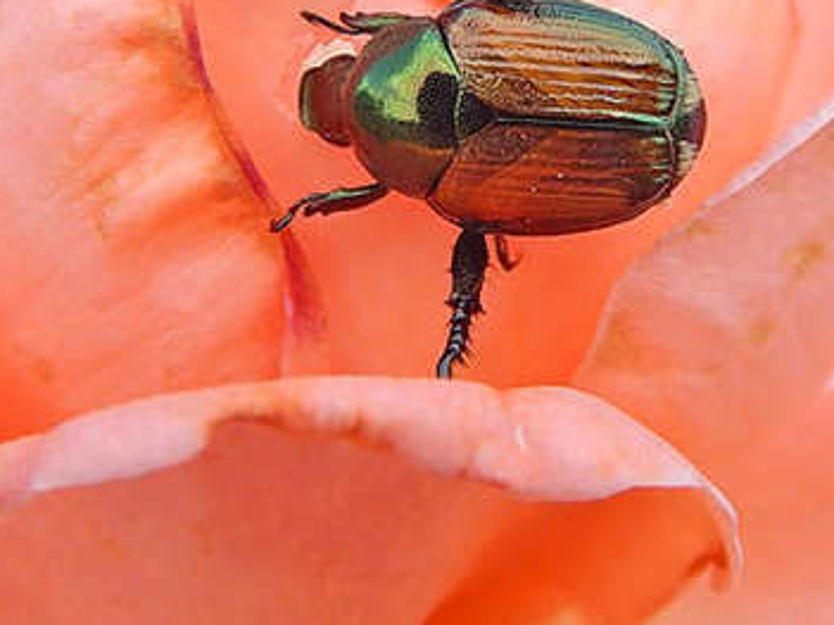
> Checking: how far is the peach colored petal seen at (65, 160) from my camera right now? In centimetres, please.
about 7.8 cm
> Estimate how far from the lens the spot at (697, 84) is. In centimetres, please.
about 8.6 cm
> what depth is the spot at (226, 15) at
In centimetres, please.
about 8.1 cm
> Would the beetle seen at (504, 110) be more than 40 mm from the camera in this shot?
yep
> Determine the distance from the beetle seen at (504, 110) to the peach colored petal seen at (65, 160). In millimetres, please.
about 17 mm
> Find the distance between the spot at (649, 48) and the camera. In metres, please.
about 0.086 m
